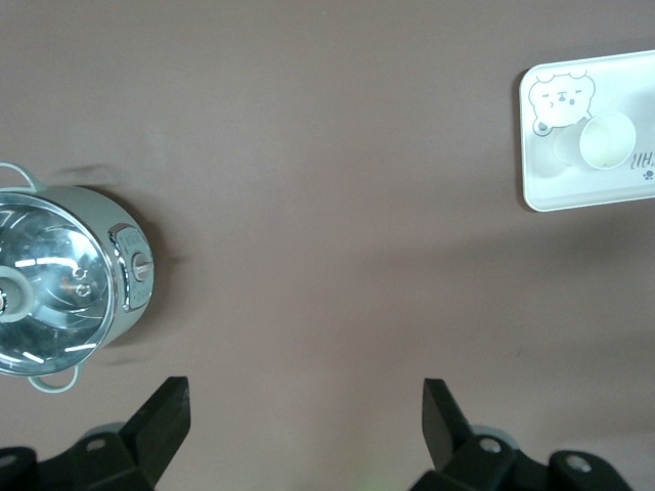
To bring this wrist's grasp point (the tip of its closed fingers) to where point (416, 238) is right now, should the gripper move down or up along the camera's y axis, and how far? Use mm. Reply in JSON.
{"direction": "up", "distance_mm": 80}

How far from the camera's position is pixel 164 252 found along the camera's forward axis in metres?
0.632

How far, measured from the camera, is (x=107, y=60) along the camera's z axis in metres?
0.579

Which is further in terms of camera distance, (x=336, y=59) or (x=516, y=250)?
(x=516, y=250)

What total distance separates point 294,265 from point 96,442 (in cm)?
53.4

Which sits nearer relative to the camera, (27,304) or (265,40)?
(27,304)

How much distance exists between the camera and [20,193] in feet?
1.574

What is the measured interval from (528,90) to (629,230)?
0.288 metres

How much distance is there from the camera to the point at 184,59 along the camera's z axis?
581 millimetres

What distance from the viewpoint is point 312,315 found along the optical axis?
0.657 metres

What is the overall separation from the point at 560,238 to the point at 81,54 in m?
0.791

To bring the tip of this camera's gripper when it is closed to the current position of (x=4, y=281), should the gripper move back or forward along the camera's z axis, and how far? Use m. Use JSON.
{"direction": "forward", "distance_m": 0.299}

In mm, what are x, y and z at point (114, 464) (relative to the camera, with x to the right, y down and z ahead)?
(-55, 55, 100)

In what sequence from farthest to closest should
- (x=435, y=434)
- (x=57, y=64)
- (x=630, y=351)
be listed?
(x=630, y=351) → (x=57, y=64) → (x=435, y=434)

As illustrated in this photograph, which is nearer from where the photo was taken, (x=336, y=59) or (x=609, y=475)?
(x=609, y=475)

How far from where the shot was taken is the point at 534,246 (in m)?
0.646

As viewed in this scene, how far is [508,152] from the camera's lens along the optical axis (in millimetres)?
618

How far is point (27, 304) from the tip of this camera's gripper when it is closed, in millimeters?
486

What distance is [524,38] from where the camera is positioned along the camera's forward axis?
58.8 centimetres

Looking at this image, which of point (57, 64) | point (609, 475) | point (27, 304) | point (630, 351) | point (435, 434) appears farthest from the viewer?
point (630, 351)

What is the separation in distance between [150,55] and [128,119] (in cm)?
9.9

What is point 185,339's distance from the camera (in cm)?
65.9

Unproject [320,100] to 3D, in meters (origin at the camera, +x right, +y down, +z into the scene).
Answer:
(-0.015, -0.225, 0.597)

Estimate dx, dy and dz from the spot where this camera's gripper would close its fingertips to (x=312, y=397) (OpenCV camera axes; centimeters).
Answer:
(-2.1, 19.2, 51.8)

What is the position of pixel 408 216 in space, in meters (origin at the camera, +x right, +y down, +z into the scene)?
(0.124, -0.053, 0.632)

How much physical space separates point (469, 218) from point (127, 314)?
1.746ft

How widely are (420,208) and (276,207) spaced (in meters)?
0.226
